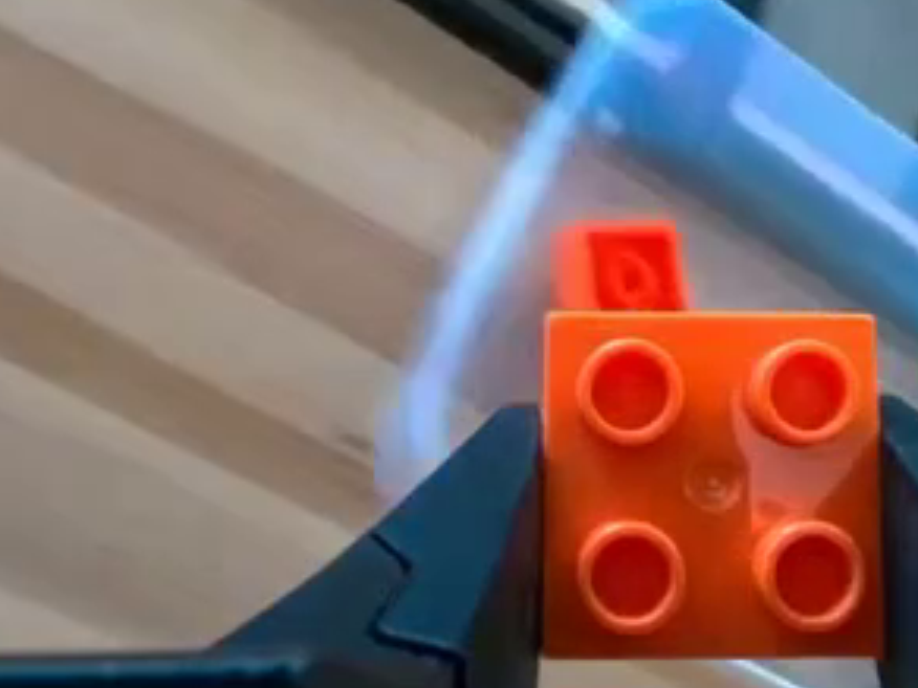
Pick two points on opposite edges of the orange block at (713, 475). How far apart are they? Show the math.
Physical size ≈ 3.0 cm
Edges: (713, 312), (713, 655)
Size in the image = 655 − 312 = 343 px
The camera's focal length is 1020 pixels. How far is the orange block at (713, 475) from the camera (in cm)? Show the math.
Distance = focal length × physical size ÷ size in the image = 1020 × 3.0 ÷ 343 = 8.9 cm
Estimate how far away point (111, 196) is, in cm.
25.7
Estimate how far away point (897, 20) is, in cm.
159.2
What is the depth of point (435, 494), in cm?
8.2
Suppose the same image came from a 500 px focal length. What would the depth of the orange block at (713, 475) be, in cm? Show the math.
Distance = focal length × physical size ÷ size in the image = 500 × 3.0 ÷ 343 = 4.4 cm
